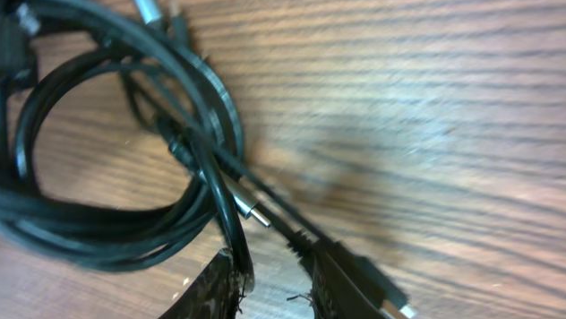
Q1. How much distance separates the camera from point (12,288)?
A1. 7 in

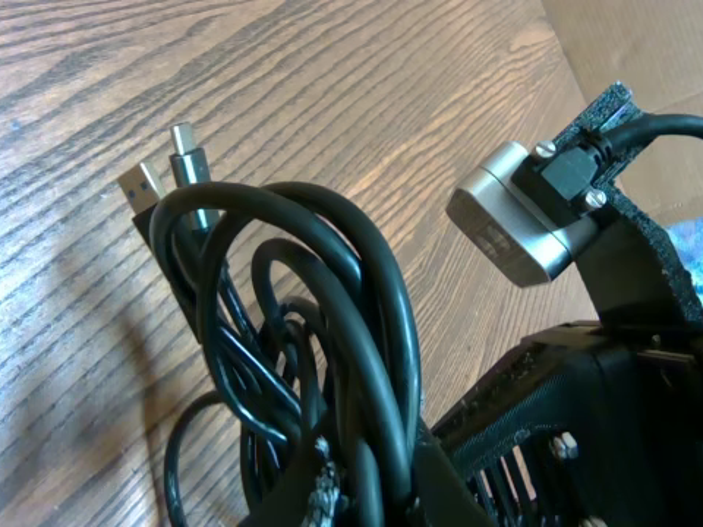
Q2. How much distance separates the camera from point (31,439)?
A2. 6 in

